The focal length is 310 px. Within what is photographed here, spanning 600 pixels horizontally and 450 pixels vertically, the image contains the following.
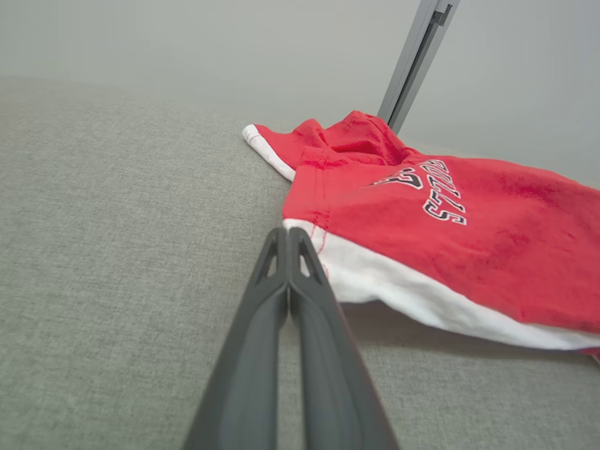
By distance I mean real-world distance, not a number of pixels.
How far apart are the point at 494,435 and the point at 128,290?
0.18m

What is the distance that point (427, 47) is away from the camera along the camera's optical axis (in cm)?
56.2

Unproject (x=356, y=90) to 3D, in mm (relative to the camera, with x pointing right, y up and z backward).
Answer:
(115, 272, -609)

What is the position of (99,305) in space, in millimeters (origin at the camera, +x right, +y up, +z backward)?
(-95, -38, -142)

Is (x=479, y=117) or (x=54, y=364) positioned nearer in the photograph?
(x=54, y=364)

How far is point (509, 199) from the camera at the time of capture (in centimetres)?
18.2

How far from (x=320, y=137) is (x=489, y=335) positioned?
21.5 centimetres

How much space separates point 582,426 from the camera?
14.7 centimetres

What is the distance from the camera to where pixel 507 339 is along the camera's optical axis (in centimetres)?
14.7

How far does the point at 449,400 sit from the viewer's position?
14.4cm

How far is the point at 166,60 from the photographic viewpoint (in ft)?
1.90

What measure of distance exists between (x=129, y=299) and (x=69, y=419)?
52 mm

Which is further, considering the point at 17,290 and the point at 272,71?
the point at 272,71

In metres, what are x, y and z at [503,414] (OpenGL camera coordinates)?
(0.097, -0.090, -0.144)

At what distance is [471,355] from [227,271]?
0.14 meters

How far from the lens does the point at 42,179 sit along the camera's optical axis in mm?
193

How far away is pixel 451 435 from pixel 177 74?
0.68 meters

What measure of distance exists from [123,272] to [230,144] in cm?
15.2

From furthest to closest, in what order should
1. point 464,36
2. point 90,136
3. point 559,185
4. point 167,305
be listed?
point 464,36
point 90,136
point 559,185
point 167,305

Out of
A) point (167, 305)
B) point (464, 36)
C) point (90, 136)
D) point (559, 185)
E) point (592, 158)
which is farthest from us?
point (592, 158)

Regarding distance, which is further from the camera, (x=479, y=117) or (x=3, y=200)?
(x=479, y=117)

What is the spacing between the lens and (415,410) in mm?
138

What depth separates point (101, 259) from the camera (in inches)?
6.26
